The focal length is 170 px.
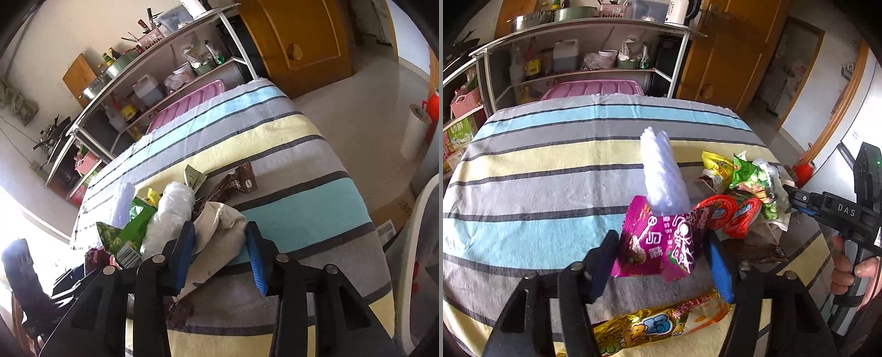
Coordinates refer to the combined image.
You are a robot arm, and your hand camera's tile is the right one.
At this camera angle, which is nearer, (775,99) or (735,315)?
(735,315)

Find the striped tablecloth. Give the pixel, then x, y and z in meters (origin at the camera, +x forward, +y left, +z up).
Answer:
(539, 176), at (0.145, 0.127, 0.013)

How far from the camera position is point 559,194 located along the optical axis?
13.9cm

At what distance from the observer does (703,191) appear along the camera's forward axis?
179 mm

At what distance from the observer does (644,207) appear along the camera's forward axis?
0.359 feet

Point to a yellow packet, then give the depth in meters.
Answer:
(717, 165), 0.173 meters

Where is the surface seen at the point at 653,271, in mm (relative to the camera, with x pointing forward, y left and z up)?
(100, 5, -53)

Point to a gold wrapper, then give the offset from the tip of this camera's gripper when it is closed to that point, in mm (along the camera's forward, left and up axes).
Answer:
[662, 324], offset (-50, -2, -50)

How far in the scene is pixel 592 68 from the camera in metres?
0.776

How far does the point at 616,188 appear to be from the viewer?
15.8cm

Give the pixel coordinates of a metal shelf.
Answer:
[580,41]

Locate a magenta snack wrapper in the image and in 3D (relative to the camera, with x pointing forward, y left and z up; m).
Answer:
(660,242), at (0.098, 0.000, -0.032)

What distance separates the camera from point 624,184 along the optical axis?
0.163 metres

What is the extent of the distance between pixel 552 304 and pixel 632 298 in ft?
0.204

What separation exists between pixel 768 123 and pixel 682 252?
9.261 ft

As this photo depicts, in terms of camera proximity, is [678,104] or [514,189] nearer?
[514,189]

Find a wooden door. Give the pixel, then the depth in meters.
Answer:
(731, 55), 0.832 meters

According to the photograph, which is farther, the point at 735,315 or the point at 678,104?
the point at 678,104

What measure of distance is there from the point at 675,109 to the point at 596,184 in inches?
8.68

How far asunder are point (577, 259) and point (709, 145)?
0.223 metres

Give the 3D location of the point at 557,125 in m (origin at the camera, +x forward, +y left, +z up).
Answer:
(0.200, 0.149, 0.092)

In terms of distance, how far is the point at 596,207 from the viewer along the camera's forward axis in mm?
141

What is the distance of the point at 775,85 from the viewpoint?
7.402 ft
